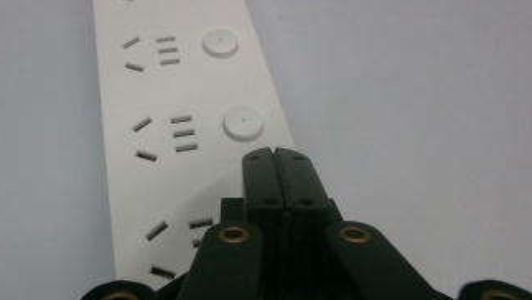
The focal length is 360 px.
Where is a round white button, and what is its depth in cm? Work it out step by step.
Location: (242, 117)
Opposite edges: (224, 124), (262, 124)
Apparent size = 262 - 224 = 38 px
Actual size ≈ 1.4 cm
Distance = focal length × actual size / apparent size = 360 × 1.4 / 38 = 13.3 cm
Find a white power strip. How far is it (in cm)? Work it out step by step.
Location: (191, 104)
Opposite edges: (106, 145), (287, 130)
Apparent size = √((287 - 106)² + (145 - 130)²) = 182 px
Actual size ≈ 6.6 cm
Distance = focal length × actual size / apparent size = 360 × 6.6 / 182 = 13.1 cm
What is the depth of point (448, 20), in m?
0.218
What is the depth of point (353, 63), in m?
0.197
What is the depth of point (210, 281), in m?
0.064
